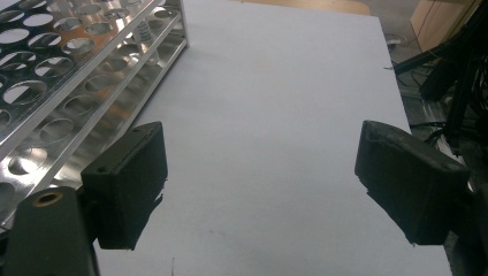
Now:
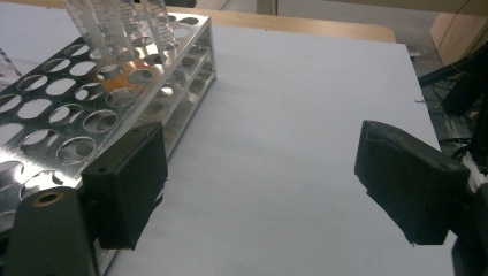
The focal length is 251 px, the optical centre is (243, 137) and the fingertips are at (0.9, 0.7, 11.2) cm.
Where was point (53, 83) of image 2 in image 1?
[4, 32]
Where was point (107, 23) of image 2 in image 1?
out of view
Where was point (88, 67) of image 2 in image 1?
[43, 19]
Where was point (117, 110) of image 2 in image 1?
[73, 58]
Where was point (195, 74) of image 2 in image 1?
[163, 35]
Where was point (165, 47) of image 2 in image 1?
[128, 3]
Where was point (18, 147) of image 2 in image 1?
out of view
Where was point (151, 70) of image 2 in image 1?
[112, 23]
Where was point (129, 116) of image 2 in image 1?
[85, 63]
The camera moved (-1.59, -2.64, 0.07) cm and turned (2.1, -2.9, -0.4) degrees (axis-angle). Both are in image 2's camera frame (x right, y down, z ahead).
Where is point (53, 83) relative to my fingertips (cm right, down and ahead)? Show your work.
Match in image 1: (4, 32)
Lens distortion: small
Without the rotation = (4, 32) rotated by (-2.1, 2.9, 0.4) degrees = (31, 45)
Parallax in y = 45 - 83 = -38 px
Pixels from centre = 45 - 137 = -92 px
Depth = (focal length · move down - pixels from centre · move ahead) / parallax = (251 · (-2.64) - (-92) · 0.07) / (-38) = (-662.64 - (-6.44)) / (-38) = -656.2 / (-38) = 17.3 cm
Right of the camera ≈ -13.3 cm
Down from the camera ≈ -3.8 cm
From the fingertips = (right, down, depth) - fingertips = (-13.3, -3.8, 17.3) - (0.9, 0.7, 11.2) = (-14.2, -4.5, 6.1) cm
Would closing now pinch that exact spot? no
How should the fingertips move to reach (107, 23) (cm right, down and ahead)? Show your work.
Match in image 1: out of view, so can't triangulate
Depth by eye ≈ 20.6 cm
Right of the camera ≈ -11.3 cm
Down from the camera ≈ -9.5 cm
From the fingertips = (right, down, depth) - fingertips = (-11.3, -9.5, 20.6) - (0.9, 0.7, 11.2) = (-12.2, -10.2, 9.4) cm
Would closing now pinch that exact spot? no
